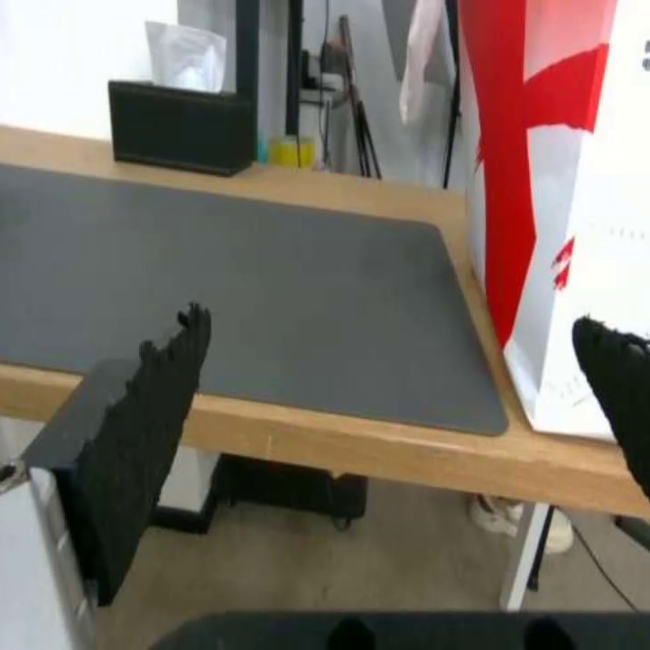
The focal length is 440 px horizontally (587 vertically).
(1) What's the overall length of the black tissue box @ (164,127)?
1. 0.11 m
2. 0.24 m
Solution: 2
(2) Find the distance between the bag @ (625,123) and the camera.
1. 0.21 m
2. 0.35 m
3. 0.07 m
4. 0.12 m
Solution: 1
